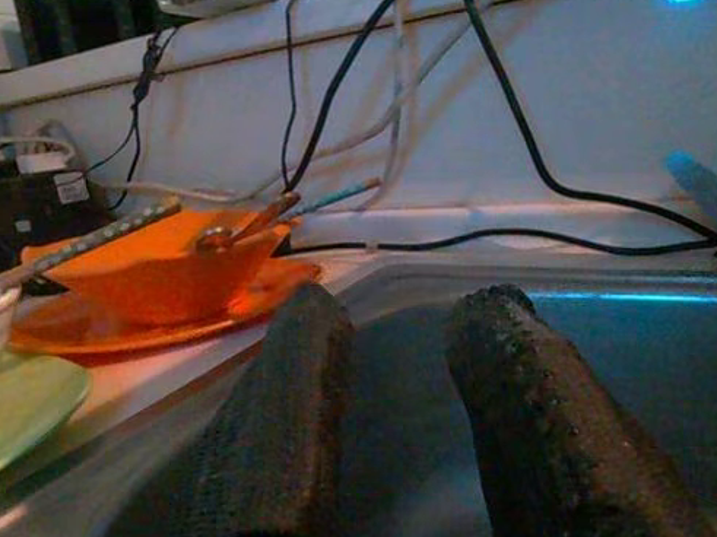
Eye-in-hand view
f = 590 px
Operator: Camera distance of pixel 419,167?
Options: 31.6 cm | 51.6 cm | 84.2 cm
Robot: 51.6 cm
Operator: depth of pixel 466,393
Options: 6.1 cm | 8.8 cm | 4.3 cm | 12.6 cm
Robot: 8.8 cm
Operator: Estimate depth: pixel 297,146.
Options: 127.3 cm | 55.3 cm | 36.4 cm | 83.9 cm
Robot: 55.3 cm
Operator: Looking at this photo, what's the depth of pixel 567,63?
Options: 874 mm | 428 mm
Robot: 428 mm
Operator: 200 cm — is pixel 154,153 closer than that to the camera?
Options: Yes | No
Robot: Yes
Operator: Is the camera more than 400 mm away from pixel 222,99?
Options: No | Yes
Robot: Yes
